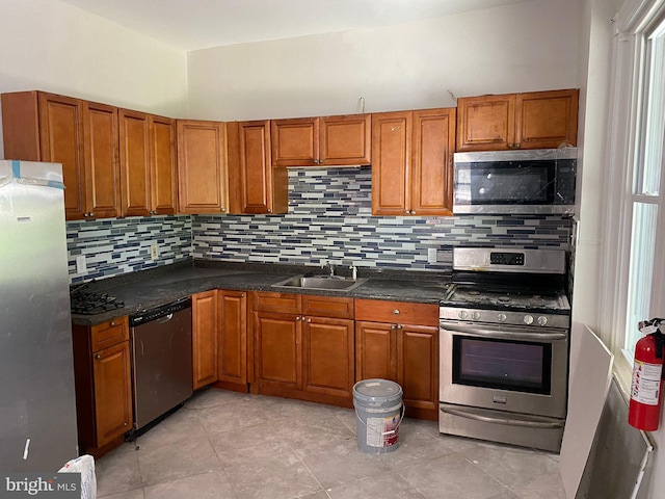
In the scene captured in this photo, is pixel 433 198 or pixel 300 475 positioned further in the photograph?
pixel 433 198

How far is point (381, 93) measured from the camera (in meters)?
3.96

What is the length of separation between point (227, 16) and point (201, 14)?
0.60ft

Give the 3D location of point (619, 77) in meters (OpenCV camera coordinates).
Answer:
(1.36, -0.82, 2.40)

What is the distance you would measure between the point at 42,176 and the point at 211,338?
1.91 m

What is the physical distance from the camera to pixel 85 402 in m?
2.92

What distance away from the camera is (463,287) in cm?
357

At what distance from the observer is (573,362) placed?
9.57 feet

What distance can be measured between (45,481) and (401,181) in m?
2.71

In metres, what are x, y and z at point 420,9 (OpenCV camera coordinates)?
(0.62, -1.68, 3.55)

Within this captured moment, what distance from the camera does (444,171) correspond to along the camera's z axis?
3.51 meters

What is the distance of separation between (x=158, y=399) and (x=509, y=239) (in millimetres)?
2688

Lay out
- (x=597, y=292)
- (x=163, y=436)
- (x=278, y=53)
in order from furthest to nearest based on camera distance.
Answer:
1. (x=278, y=53)
2. (x=163, y=436)
3. (x=597, y=292)

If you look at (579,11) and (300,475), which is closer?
(300,475)

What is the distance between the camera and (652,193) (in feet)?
6.68

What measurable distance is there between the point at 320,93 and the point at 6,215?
2602mm

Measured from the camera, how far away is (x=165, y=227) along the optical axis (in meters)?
4.38

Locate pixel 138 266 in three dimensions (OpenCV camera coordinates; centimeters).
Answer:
(-156, 14, 408)

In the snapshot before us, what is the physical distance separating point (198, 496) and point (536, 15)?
3689 millimetres

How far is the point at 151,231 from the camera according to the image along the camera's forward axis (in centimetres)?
421

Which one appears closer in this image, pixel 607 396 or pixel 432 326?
pixel 607 396

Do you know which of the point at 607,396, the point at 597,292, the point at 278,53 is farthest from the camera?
the point at 278,53

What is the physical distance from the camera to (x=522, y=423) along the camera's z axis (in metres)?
3.09
